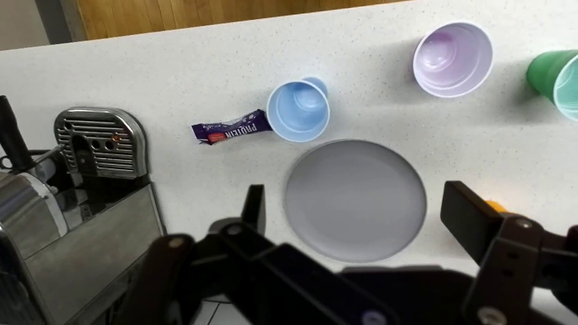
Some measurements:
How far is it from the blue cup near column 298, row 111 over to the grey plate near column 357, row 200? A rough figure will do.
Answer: ~21 cm
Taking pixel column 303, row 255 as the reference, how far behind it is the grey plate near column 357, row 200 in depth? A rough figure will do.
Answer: ~53 cm
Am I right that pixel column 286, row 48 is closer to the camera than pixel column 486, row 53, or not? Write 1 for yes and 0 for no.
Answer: 0
